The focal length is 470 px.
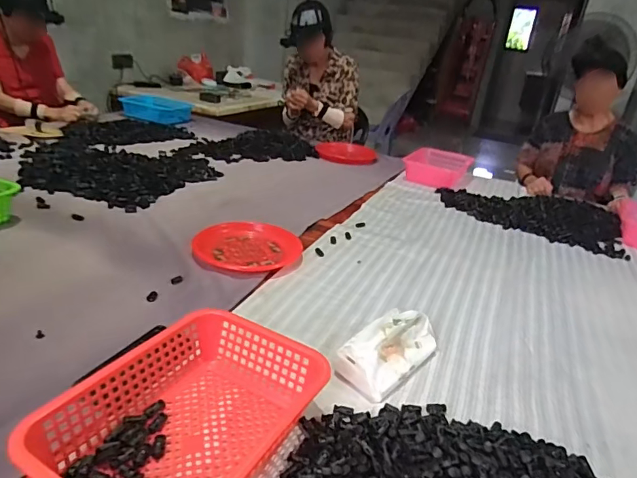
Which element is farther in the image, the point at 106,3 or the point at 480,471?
the point at 106,3

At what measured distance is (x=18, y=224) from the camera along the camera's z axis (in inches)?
38.12

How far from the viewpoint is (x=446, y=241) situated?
1.154 m

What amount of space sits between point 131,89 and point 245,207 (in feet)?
5.889

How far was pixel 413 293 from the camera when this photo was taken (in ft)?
2.986

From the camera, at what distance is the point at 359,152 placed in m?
1.747

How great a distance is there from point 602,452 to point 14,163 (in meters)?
1.433

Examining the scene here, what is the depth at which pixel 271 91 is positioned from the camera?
9.303 feet

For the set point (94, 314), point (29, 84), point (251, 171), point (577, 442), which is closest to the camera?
point (577, 442)

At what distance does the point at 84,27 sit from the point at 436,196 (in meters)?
2.039

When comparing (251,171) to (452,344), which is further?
(251,171)

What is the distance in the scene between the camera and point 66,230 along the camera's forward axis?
969 millimetres

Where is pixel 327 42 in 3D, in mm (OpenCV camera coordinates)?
(35, -754, 1790)

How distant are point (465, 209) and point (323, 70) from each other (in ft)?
2.891

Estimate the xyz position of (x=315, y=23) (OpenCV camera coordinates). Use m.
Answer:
(-0.010, -0.801, 1.738)

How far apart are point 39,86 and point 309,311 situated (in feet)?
5.378

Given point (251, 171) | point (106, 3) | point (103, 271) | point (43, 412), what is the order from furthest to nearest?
point (106, 3) > point (251, 171) > point (103, 271) > point (43, 412)

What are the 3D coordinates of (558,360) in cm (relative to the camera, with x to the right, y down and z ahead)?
(39.2, 19.9, 76.2)

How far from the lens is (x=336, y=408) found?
61.0 cm

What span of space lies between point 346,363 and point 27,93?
5.920ft

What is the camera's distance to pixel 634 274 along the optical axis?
1115 millimetres

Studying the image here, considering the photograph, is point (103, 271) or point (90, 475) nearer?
point (90, 475)

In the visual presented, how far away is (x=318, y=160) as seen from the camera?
5.446 feet
